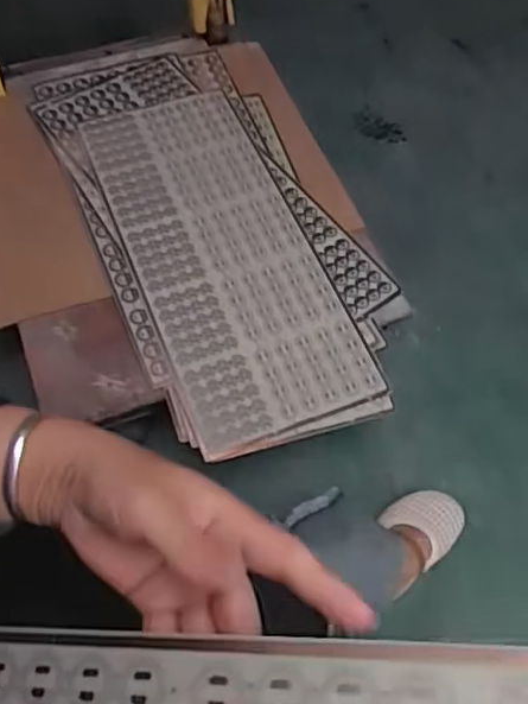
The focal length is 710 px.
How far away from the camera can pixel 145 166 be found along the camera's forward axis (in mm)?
1035

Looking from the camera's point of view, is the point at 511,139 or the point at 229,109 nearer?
the point at 229,109

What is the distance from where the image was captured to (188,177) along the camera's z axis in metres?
1.044

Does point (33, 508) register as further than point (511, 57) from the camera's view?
No

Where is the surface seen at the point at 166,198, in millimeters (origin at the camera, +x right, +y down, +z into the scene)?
(-140, -221, 1021)

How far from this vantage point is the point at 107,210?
100.5cm

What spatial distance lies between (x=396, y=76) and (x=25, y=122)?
0.850 m

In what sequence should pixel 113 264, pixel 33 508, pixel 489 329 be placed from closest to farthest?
pixel 33 508, pixel 113 264, pixel 489 329

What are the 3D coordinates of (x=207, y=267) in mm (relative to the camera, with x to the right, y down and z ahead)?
(-78, -116, 974)

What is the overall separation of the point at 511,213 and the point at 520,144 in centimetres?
38.8

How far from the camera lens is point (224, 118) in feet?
3.633

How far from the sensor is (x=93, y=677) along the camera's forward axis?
323 mm

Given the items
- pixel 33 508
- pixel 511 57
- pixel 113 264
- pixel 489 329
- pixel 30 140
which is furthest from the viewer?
pixel 511 57

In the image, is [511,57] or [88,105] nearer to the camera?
[88,105]

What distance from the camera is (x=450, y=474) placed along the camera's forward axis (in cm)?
107.1

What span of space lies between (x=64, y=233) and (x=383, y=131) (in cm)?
70.1

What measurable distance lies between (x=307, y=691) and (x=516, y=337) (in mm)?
1001

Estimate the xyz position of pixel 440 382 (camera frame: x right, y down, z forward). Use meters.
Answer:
(0.286, 0.050, 1.145)

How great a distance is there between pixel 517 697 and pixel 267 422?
63.6cm

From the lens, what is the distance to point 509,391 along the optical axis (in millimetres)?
1144

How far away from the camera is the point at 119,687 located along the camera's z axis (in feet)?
1.036

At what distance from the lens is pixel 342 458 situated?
3.397 ft

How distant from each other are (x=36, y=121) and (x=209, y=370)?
500 millimetres
